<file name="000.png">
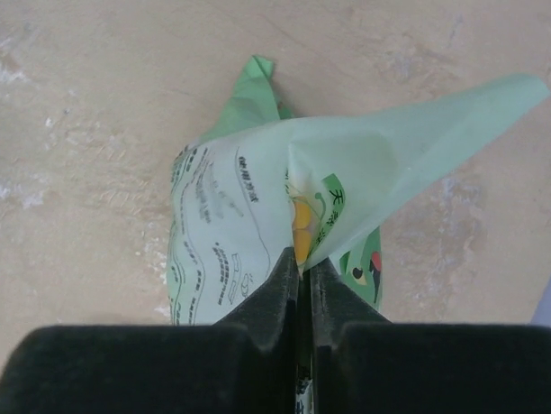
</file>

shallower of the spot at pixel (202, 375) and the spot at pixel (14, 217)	The spot at pixel (202, 375).
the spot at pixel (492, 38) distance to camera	0.305 m.
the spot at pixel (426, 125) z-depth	0.118 m.
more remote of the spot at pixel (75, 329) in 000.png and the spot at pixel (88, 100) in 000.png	The spot at pixel (88, 100) in 000.png.
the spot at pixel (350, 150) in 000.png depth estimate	0.119 m.
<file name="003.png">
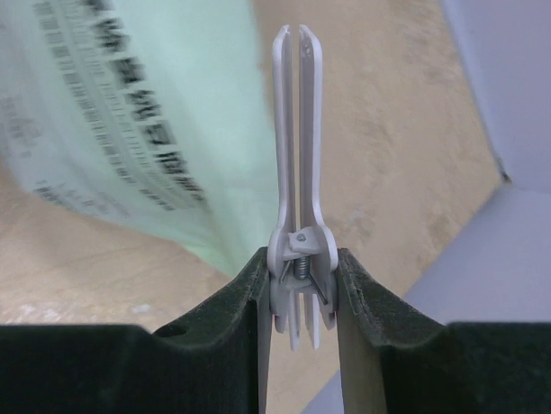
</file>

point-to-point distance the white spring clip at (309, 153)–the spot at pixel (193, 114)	0.058 m.
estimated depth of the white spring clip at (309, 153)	0.136 m.
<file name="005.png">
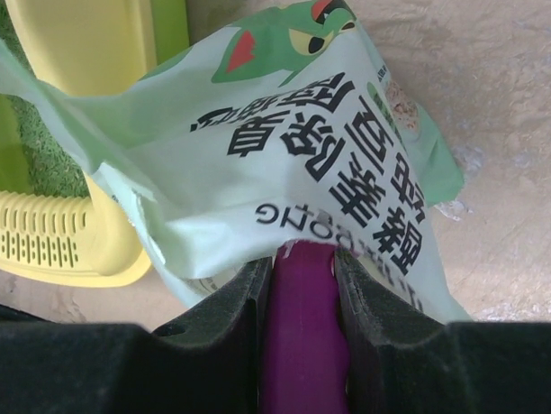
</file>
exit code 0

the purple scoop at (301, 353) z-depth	0.093 m.
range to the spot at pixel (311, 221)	0.124 m.
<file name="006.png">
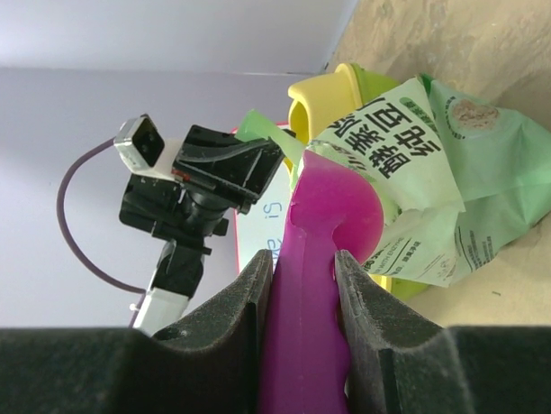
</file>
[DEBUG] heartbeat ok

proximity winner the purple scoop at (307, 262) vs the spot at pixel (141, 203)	The purple scoop at (307, 262).
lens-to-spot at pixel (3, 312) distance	0.912 m.
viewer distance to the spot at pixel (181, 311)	0.542 m.
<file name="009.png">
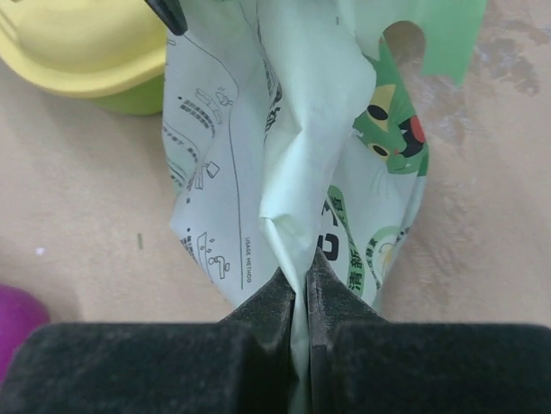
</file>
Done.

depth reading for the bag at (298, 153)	0.113 m.
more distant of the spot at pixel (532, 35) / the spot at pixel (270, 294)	The spot at pixel (532, 35).
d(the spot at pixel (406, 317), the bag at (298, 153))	0.209 m.
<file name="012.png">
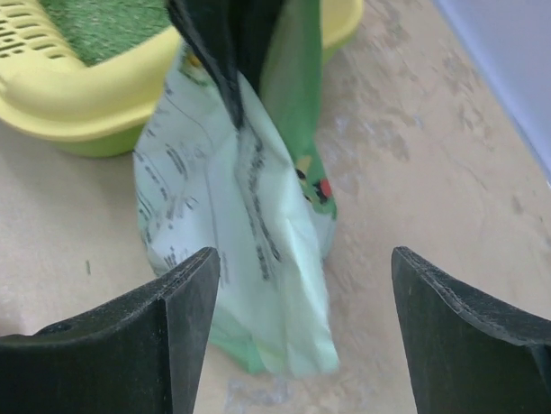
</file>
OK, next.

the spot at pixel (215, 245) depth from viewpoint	0.240 m.
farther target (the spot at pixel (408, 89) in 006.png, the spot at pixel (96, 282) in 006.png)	The spot at pixel (96, 282) in 006.png.
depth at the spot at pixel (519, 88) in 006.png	0.331 m.
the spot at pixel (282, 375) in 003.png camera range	0.460 m.
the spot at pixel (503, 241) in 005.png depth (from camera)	0.288 m.
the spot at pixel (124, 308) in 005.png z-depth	0.469 m.
